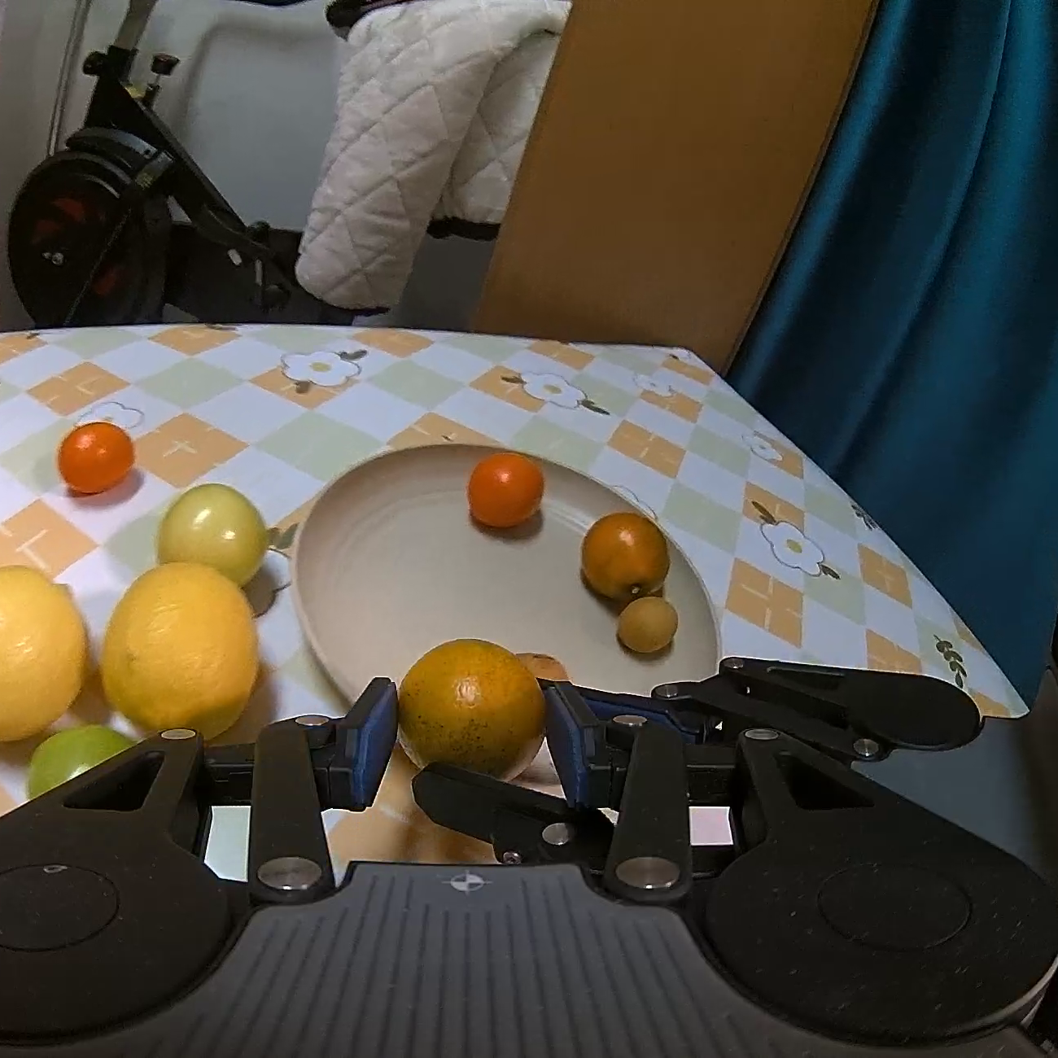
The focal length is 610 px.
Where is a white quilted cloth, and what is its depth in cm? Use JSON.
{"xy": [439, 82], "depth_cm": 58.9}
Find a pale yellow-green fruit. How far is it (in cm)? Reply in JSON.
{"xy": [15, 644], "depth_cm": 15.2}
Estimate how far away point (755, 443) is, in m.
0.496
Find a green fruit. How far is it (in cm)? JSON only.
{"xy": [73, 751], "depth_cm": 14.0}
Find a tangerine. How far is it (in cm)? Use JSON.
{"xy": [507, 487], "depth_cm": 29.8}
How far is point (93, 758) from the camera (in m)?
0.142
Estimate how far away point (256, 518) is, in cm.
23.6
